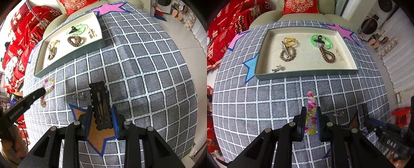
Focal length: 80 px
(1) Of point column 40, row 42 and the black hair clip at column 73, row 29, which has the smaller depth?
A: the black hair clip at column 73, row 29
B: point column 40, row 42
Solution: A: the black hair clip at column 73, row 29
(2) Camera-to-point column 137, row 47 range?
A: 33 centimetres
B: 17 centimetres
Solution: B: 17 centimetres
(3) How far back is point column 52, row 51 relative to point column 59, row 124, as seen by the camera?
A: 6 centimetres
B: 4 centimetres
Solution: A: 6 centimetres
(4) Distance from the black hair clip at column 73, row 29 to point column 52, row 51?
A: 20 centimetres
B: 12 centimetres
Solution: B: 12 centimetres
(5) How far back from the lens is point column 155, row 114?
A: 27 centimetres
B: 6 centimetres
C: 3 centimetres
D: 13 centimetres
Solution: D: 13 centimetres
